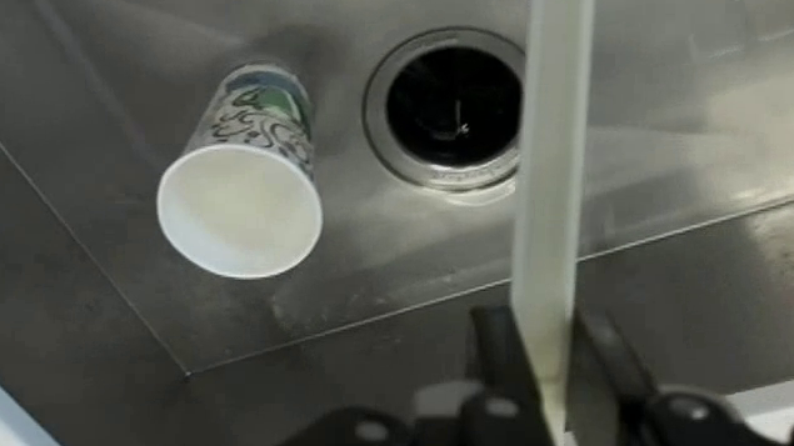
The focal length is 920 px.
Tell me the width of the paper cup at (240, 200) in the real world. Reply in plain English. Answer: The paper cup at (240, 200): about 79 mm.
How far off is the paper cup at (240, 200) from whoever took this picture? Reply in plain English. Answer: Approximately 499 mm.
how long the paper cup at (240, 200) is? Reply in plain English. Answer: Roughly 121 mm.
